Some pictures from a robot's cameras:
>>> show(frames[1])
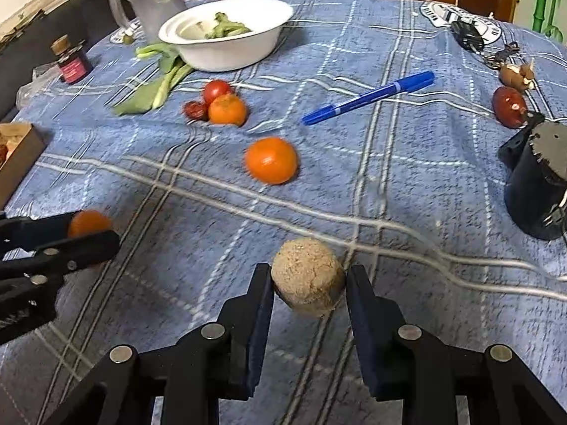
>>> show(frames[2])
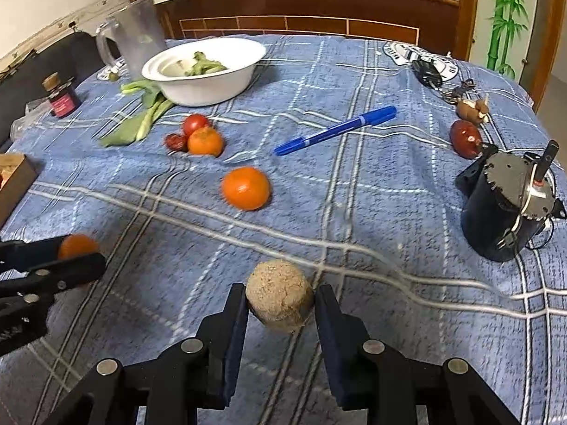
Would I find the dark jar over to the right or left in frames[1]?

left

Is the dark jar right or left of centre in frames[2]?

left

